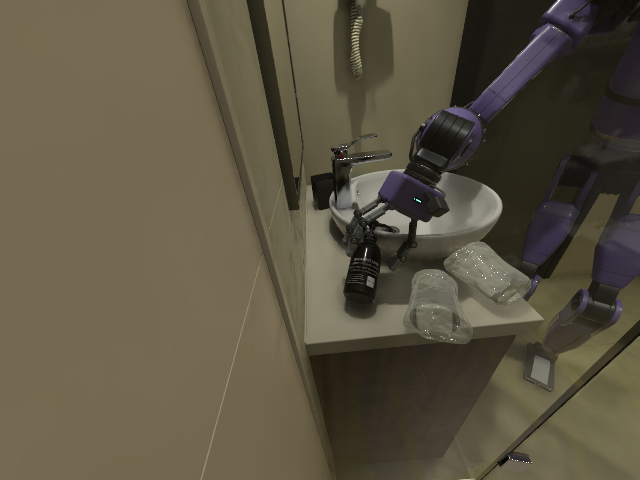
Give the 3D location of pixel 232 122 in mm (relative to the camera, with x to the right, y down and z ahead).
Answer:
(-58, -79, 155)

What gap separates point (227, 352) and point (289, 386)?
173mm

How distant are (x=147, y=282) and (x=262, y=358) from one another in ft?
0.430

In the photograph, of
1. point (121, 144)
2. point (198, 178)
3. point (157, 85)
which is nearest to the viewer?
point (121, 144)

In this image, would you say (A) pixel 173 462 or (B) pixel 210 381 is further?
(B) pixel 210 381

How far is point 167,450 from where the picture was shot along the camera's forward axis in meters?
0.076

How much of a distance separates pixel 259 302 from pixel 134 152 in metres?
0.138

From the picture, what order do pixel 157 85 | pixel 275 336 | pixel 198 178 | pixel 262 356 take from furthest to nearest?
pixel 275 336 > pixel 262 356 > pixel 198 178 > pixel 157 85

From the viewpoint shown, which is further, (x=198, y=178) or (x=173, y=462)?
(x=198, y=178)

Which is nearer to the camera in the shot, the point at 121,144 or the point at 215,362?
the point at 121,144

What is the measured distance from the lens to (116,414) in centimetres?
6.0

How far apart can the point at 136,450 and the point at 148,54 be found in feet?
0.434

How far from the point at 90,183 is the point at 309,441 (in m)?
0.438

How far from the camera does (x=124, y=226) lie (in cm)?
6.9

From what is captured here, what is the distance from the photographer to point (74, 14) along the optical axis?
61mm

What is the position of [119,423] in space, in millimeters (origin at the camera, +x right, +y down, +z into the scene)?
(-52, 48, 61)

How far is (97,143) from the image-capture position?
0.063 metres

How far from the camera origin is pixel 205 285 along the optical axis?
0.110 metres

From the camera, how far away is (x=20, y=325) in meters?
0.044

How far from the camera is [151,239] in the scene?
7.9 cm

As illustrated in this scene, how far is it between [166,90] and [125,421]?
0.384 ft

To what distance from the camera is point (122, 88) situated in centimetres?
7.4

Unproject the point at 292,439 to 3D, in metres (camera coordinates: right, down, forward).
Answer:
(-0.029, 0.213, 0.247)
